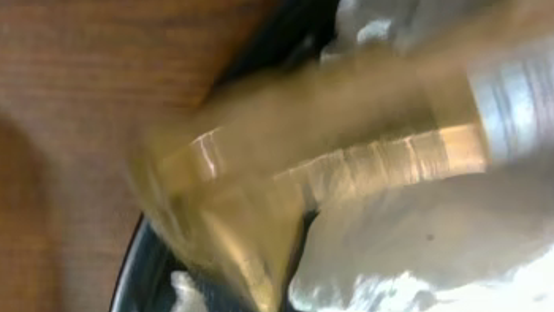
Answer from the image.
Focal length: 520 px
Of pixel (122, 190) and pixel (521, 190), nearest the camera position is pixel (521, 190).
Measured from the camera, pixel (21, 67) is 4.7 inches away.
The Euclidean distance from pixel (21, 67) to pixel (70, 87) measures 0.5 inches.
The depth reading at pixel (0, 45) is 4.6 inches.
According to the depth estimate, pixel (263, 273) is 3.5 inches from the camera.
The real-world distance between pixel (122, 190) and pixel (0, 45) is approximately 1.8 inches.
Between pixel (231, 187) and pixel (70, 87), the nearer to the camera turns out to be pixel (231, 187).
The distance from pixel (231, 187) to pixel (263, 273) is 0.7 inches.
